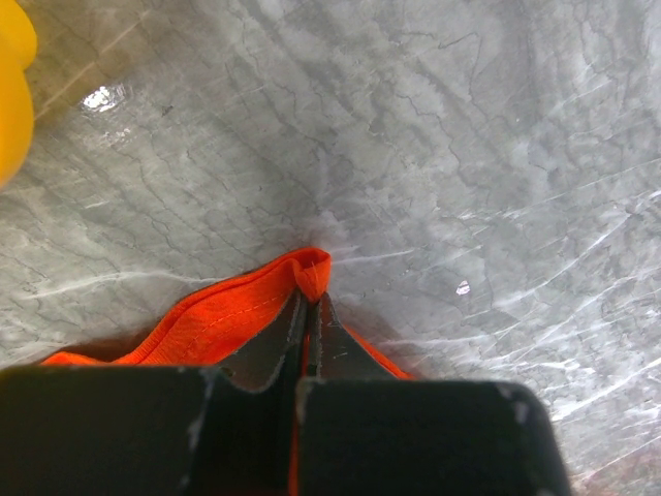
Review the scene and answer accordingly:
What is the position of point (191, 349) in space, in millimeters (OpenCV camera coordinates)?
(-51, 37, 150)

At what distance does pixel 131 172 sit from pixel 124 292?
1.75 inches

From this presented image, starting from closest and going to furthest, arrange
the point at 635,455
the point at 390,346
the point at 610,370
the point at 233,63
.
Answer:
the point at 233,63, the point at 390,346, the point at 610,370, the point at 635,455

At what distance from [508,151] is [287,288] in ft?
0.296

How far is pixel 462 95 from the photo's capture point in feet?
0.402

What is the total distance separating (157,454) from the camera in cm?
3.0

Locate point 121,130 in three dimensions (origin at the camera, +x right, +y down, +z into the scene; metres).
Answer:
(-0.056, -0.032, 0.108)

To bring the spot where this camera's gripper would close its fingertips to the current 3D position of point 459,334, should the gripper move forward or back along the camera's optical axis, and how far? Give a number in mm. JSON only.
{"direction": "forward", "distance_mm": 35}

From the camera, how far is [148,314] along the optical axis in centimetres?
14.3

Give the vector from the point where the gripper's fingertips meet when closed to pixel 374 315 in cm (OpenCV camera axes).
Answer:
(2.5, 0.9, 1.7)

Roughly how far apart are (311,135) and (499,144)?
0.064 m

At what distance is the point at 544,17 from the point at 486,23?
18 millimetres

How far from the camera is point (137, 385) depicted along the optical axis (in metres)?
0.033

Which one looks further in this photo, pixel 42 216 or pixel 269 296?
pixel 269 296

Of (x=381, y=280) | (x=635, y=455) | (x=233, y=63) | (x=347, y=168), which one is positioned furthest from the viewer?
(x=635, y=455)

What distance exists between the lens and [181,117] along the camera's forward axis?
11.0cm

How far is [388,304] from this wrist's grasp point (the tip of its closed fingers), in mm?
34

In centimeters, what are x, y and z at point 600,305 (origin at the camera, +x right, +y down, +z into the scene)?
(13.2, 2.7, 19.5)

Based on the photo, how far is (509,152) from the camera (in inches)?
5.39

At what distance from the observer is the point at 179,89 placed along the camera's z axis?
106 millimetres

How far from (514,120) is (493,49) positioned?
25 mm

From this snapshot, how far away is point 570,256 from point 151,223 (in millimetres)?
166

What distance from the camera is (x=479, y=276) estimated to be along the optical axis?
0.167 meters

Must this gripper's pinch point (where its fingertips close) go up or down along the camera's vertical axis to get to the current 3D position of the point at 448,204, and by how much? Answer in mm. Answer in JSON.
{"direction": "up", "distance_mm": 34}

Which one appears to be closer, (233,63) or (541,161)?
(233,63)

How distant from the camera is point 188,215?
126 millimetres

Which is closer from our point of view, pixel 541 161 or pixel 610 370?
pixel 541 161
